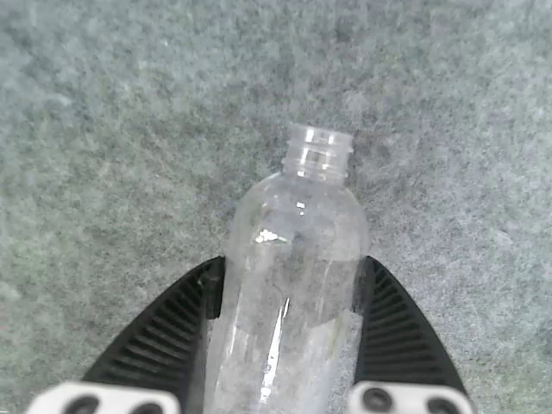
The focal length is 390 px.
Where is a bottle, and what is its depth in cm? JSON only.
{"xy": [285, 327], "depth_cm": 13.8}
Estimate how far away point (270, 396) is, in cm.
14.3
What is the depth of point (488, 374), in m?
0.17
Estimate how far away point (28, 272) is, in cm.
13.4
